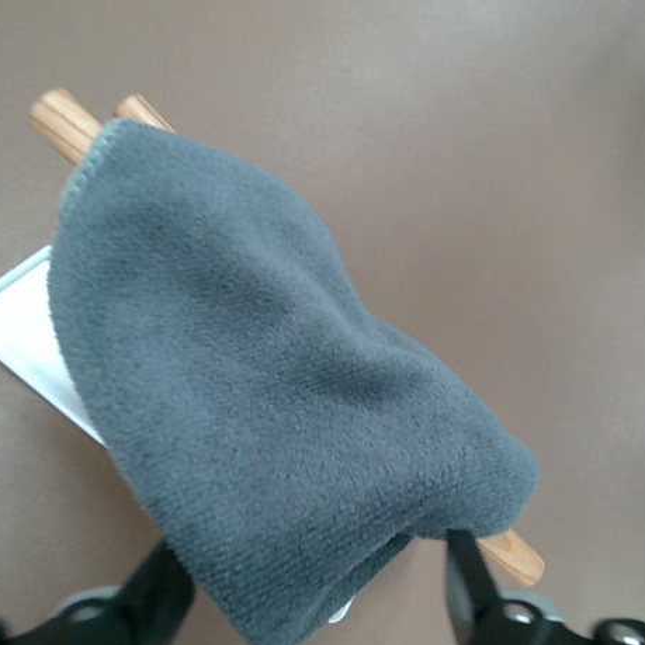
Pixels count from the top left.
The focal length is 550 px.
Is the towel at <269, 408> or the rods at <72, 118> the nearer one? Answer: the towel
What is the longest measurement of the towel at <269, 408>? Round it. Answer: 13 centimeters
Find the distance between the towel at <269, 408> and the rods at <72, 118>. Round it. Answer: 11 centimeters
